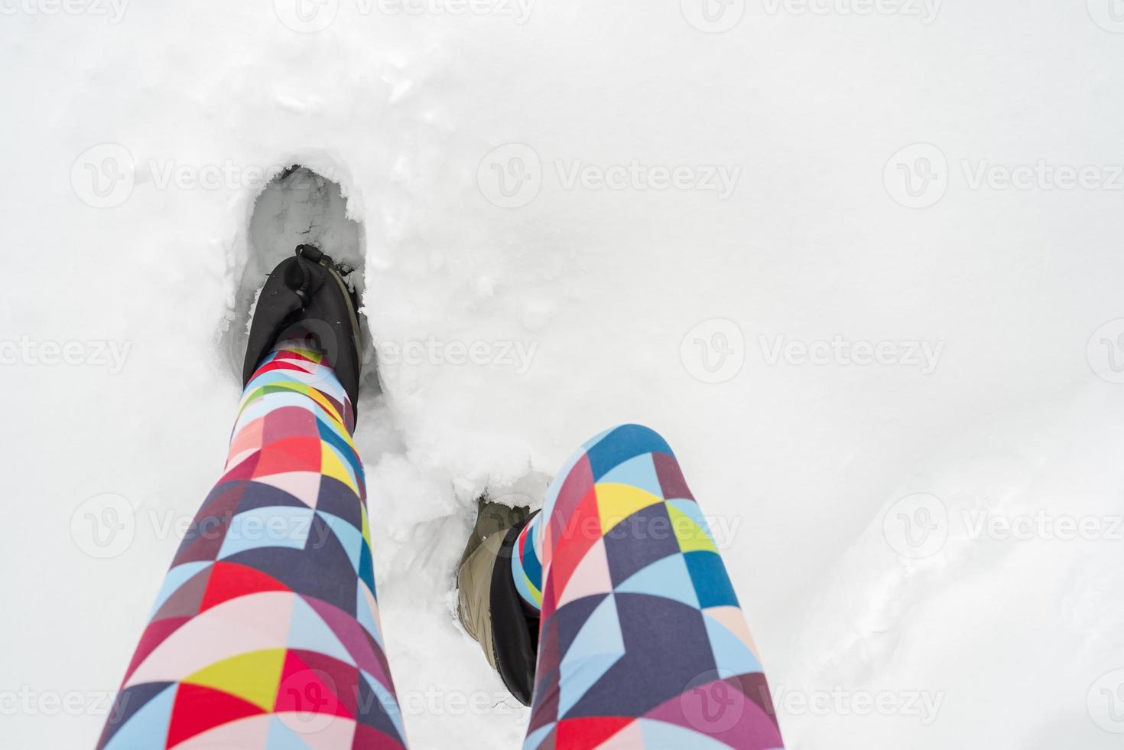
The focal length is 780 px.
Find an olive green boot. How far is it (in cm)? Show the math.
Location: (497, 598)
Endpoints: (483, 497), (524, 704)
Apparent span = √((524 − 483)² + (704 − 497)²) = 211 px
Actual span ≈ 23.0 cm
Distance from the camera = focal length × actual span ÷ apparent span = 780 × 23.0 ÷ 211 = 85.0 cm
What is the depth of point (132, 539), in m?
0.951
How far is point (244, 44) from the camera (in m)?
0.910
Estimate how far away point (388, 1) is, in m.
0.905
